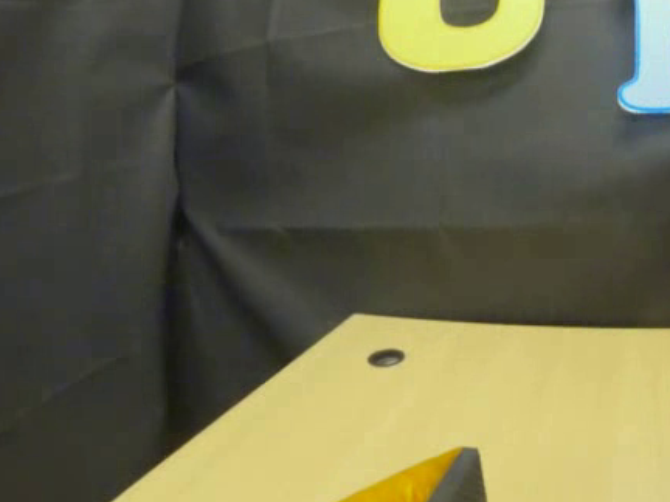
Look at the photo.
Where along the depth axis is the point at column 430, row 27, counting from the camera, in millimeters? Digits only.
751

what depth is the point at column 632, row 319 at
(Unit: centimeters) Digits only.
69.7

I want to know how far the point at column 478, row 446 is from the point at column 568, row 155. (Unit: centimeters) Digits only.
50.3

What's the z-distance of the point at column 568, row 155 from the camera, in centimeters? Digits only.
68.4

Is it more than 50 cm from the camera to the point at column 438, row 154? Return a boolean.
True

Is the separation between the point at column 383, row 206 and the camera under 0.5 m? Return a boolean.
False

